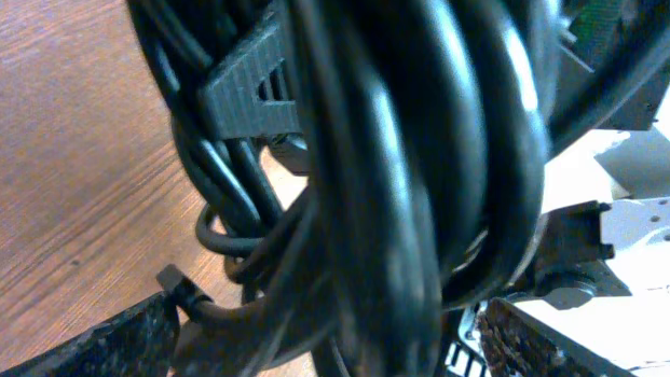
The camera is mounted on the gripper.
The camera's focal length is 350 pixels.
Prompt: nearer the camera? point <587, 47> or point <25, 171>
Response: Point <587, 47> is closest.

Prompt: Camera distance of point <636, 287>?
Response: Around 29.4cm.

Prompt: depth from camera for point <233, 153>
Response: Point <233, 153> sits about 9.7cm away.

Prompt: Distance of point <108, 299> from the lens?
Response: Depth: 27.4cm.

